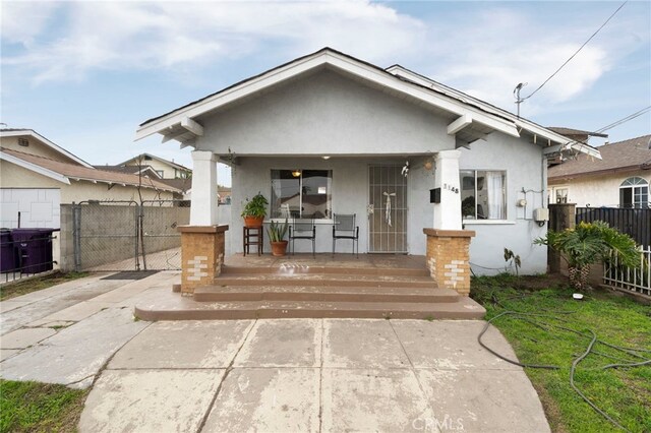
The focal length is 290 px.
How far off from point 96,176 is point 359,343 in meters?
12.5

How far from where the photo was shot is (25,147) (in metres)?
12.5

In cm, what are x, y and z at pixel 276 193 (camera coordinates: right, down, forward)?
(-129, -60, 766)

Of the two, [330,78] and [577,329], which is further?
[330,78]

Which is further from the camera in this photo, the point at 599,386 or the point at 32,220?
the point at 32,220

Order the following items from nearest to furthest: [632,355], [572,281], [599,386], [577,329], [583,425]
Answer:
[583,425] → [599,386] → [632,355] → [577,329] → [572,281]

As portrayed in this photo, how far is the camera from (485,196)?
25.5 feet

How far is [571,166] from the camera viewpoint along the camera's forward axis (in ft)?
52.3

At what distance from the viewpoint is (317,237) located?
24.8 feet

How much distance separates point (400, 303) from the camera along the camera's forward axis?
4.79 m

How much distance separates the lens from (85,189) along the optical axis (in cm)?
1029

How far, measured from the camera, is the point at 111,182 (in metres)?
11.6

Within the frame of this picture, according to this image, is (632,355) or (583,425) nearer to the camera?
(583,425)

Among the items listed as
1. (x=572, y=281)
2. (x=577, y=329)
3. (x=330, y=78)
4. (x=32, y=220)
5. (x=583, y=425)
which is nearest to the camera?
(x=583, y=425)

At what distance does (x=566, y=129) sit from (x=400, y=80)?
9188mm

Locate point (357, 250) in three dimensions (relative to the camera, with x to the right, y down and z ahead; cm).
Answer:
(81, 86, 743)

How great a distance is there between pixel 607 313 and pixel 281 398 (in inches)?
218

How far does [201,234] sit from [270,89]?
2.81m

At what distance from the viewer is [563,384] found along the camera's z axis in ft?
9.48

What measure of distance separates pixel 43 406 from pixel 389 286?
452 centimetres

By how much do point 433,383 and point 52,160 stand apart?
1633cm

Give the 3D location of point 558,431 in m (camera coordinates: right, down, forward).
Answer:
(1.89, 1.74, 2.38)

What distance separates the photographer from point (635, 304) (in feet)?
17.6
